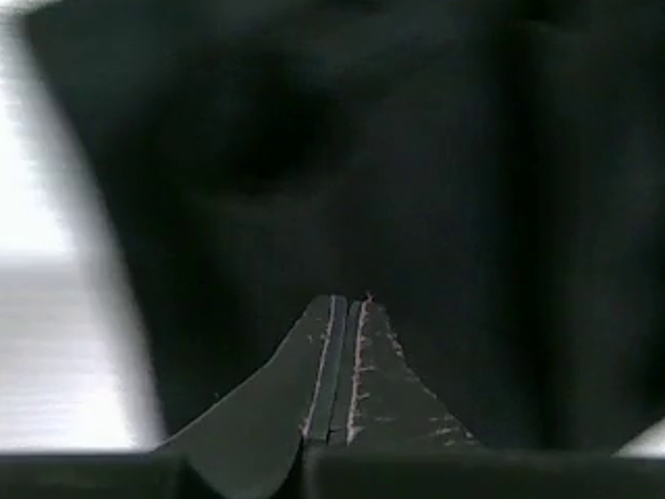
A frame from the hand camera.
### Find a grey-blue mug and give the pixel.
not in view

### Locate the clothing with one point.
x=458, y=136

